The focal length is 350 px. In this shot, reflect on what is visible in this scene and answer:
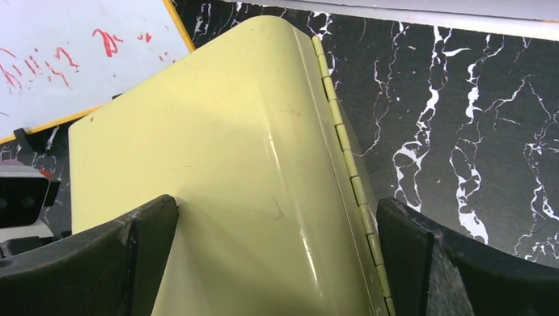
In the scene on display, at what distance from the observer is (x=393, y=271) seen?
124 millimetres

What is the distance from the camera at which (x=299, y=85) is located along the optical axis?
0.14 metres

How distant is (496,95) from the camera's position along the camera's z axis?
298mm

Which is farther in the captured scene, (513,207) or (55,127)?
(55,127)

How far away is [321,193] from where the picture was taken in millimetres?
130

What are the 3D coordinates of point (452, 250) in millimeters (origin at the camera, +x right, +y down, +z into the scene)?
(43, 23, 85)

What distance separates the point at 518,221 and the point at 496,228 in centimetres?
1.7

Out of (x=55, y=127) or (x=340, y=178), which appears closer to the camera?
(x=340, y=178)

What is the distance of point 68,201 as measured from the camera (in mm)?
437

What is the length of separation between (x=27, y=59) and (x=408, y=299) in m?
0.46

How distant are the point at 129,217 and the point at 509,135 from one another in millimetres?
301

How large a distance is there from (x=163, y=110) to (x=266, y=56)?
0.06m

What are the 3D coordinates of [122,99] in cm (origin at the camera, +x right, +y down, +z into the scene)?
(-8.0, -3.0, 18.2)

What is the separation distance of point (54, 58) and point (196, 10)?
0.556ft

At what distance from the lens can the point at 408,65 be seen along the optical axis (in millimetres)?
333

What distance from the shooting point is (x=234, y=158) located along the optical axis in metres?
0.14

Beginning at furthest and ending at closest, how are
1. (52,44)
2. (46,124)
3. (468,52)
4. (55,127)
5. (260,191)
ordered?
1. (55,127)
2. (46,124)
3. (52,44)
4. (468,52)
5. (260,191)

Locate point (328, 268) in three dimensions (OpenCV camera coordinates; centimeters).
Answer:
(1.7, 3.8, 12.0)

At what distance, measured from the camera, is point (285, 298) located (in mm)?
124

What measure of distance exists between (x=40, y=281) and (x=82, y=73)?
0.39 meters

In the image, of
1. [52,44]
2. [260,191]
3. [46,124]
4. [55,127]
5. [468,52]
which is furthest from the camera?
[55,127]

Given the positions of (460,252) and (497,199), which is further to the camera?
(497,199)

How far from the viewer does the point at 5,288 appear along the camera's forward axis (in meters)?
0.06
